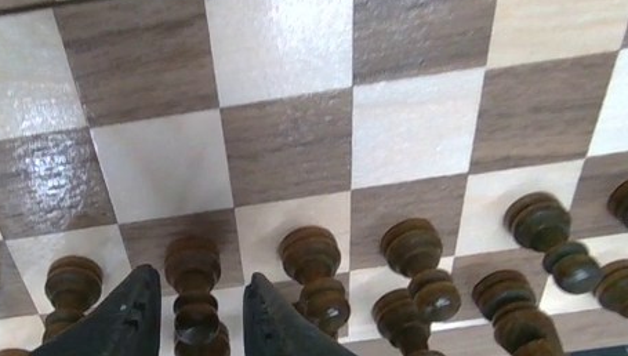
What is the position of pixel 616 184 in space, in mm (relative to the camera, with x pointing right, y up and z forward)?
(80, -2, 176)

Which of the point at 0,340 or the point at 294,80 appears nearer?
the point at 294,80

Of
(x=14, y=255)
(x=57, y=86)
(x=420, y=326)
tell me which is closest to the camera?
(x=57, y=86)

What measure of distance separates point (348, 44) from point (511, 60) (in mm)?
38

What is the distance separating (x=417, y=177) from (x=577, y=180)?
4.4cm

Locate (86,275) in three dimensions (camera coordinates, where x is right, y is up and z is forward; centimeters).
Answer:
(-6.1, -2.6, 15.1)

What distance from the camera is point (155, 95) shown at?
0.430ft

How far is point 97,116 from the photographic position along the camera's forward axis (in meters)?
0.13

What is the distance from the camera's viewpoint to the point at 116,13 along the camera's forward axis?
119mm

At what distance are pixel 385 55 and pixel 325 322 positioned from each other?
0.06 meters

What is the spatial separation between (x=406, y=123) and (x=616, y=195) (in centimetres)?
6.7

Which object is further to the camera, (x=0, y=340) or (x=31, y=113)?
(x=0, y=340)

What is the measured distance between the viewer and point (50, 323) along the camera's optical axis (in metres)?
0.15

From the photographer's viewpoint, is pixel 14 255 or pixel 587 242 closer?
pixel 14 255

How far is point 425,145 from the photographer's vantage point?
15.5 centimetres

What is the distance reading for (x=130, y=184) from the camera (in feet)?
0.47

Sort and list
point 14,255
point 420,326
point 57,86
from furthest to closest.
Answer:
point 420,326 > point 14,255 > point 57,86

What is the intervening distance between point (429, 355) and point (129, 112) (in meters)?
0.10

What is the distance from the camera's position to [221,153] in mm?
144

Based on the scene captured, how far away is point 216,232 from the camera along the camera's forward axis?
158 mm

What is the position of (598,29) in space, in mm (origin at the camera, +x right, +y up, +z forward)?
(61, 32, 146)

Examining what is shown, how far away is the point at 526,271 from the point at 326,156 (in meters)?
0.08

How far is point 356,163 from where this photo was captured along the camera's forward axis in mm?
154
